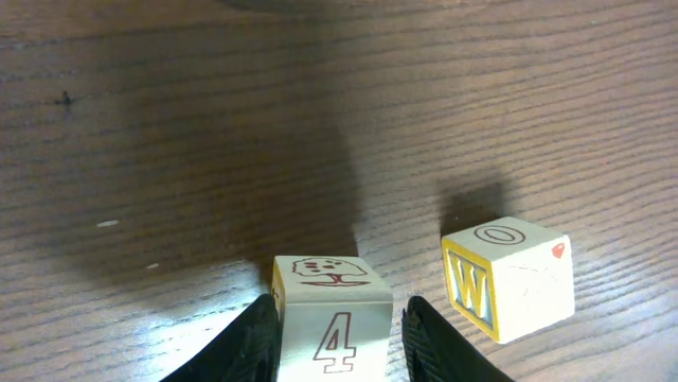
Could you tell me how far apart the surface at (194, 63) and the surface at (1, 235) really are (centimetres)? Roughly 7.0 cm.
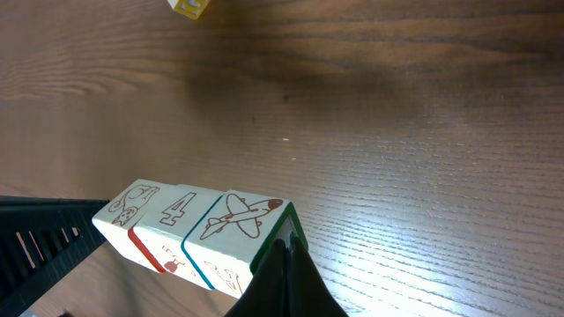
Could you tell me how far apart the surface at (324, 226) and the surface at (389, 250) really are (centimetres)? Roughly 5.0 cm.
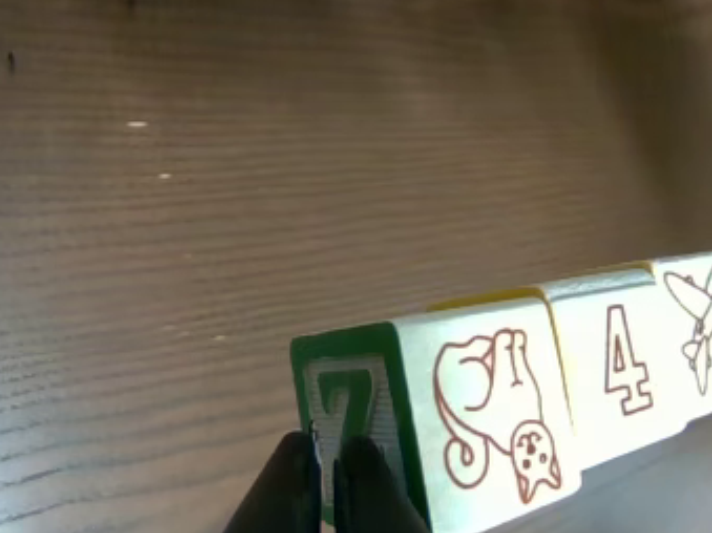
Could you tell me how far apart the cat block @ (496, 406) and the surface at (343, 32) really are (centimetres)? Roughly 17.7 cm.
